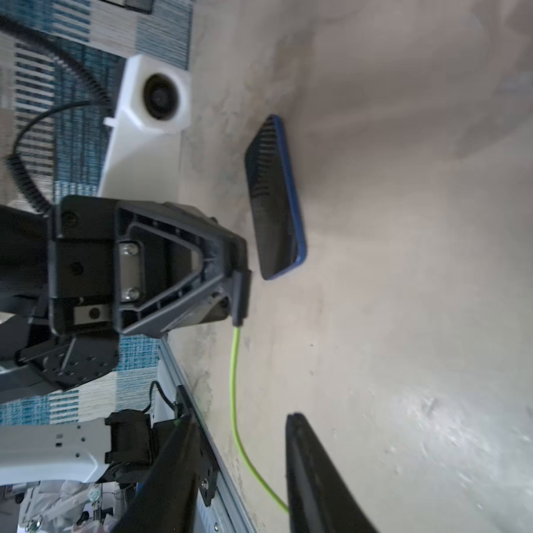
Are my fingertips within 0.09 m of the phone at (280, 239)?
no
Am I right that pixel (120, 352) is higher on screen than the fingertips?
yes
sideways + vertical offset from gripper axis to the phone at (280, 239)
right by 0.036 m / down by 0.023 m
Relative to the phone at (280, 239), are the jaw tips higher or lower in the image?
lower
